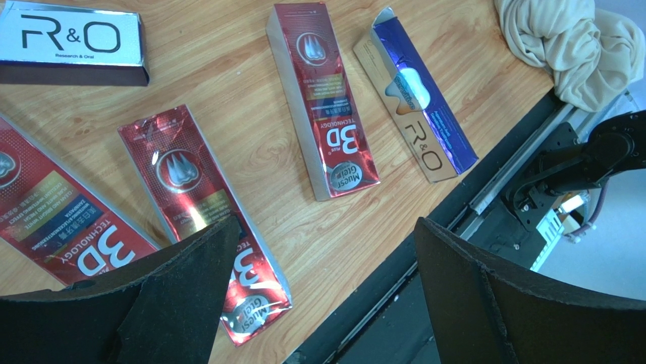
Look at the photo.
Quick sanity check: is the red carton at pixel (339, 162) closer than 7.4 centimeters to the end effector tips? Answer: no
